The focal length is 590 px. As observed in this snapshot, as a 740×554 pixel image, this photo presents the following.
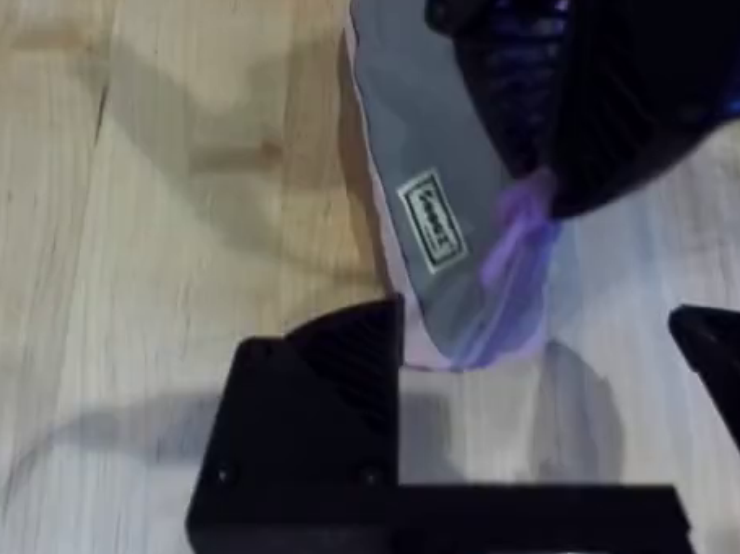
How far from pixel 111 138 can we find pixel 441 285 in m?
0.185

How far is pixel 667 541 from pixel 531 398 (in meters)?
0.195

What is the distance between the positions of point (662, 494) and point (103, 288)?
0.254 metres

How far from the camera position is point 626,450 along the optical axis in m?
0.291

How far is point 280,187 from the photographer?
0.309 m

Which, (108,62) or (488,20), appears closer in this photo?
(488,20)

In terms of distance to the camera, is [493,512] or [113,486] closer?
[493,512]

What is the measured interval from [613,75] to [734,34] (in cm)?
3.1

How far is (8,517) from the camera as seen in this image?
0.252 meters

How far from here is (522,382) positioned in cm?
29.5

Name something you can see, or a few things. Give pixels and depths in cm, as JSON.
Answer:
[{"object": "ribbon", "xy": [518, 239], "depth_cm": 19.4}]

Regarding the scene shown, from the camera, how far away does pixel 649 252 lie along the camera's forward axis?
32.6 cm

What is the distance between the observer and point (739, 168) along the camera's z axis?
13.79 inches

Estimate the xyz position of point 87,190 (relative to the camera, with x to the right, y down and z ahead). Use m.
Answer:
(-0.137, -0.042, 0.297)

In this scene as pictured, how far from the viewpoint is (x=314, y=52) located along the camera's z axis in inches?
13.19

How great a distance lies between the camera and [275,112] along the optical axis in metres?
0.322

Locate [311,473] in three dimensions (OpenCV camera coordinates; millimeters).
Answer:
(-12, 41, 125)

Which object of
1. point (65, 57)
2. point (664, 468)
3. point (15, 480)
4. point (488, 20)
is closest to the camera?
point (488, 20)
